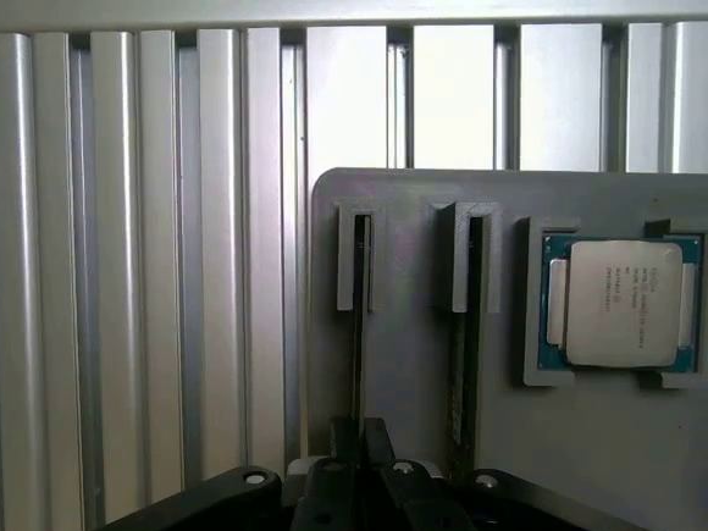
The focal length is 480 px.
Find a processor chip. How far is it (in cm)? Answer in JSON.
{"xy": [625, 281], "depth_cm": 15.8}
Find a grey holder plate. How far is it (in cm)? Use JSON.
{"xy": [614, 440], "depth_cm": 17.4}
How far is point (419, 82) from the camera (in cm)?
17.8
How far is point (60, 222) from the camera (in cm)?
18.2
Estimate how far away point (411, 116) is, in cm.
17.9
